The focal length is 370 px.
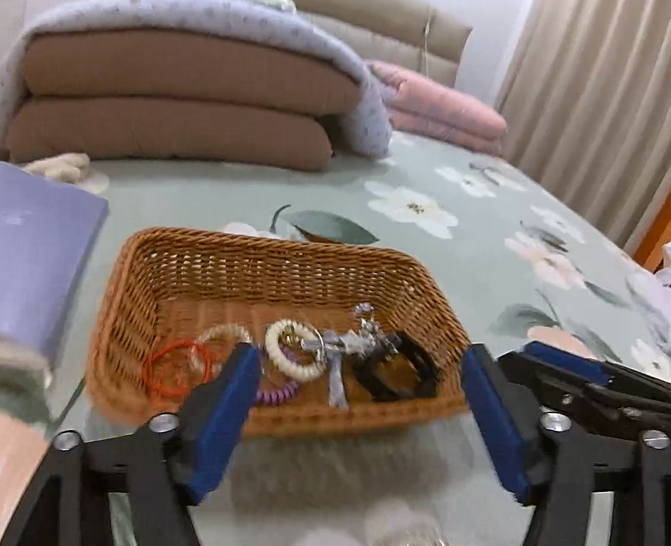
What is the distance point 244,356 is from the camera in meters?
0.111

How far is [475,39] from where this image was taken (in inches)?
73.92

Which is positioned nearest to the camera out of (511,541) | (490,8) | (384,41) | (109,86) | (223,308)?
(511,541)

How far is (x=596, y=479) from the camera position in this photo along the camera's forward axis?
0.057 meters

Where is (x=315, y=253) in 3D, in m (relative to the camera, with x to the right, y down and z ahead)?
(-0.020, -0.018, 0.352)

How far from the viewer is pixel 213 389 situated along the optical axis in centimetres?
9.3

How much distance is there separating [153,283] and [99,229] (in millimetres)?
147

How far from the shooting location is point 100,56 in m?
0.399

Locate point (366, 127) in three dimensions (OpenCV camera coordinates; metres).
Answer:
(0.063, -0.314, 0.750)

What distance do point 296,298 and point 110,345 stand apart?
0.626 ft

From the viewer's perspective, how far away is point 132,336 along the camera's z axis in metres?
0.242

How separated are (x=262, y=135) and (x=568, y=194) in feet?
5.850

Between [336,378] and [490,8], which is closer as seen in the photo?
[336,378]

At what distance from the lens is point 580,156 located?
5.236 feet

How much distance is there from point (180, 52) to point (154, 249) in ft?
1.226

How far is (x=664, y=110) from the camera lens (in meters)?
1.087

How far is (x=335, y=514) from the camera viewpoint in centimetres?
21.4

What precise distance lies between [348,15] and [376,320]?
166.8 centimetres

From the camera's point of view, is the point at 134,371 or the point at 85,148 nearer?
the point at 134,371

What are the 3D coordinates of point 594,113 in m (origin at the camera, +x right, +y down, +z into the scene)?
(1.375, -0.845, 1.458)

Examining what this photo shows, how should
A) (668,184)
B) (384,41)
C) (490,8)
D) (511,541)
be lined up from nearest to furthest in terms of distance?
(511,541), (668,184), (384,41), (490,8)

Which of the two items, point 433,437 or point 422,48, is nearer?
point 433,437

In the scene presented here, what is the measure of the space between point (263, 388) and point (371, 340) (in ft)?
0.323
